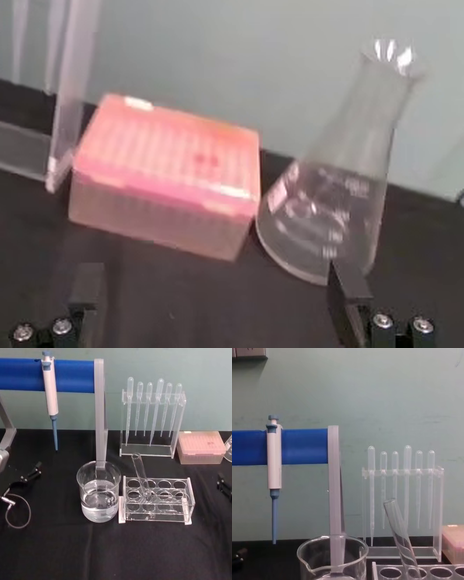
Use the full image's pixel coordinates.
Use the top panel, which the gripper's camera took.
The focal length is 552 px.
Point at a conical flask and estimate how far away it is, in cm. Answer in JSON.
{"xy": [337, 191], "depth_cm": 33.2}
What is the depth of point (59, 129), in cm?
35.9
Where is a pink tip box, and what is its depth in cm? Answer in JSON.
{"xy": [165, 176], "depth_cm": 33.1}
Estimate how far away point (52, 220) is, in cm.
35.2
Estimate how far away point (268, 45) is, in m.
0.764
